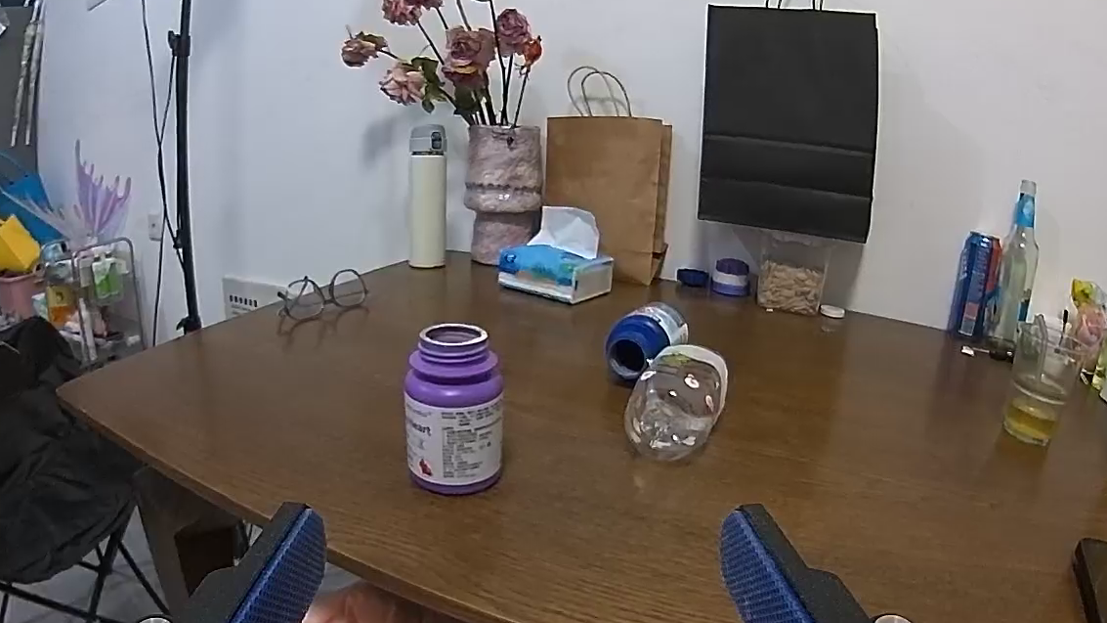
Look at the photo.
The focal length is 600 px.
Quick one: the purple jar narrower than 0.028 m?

No.

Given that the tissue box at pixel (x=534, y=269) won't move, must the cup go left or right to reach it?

Left.

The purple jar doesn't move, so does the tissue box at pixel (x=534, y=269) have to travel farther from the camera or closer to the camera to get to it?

Closer.

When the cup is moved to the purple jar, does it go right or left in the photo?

Left.

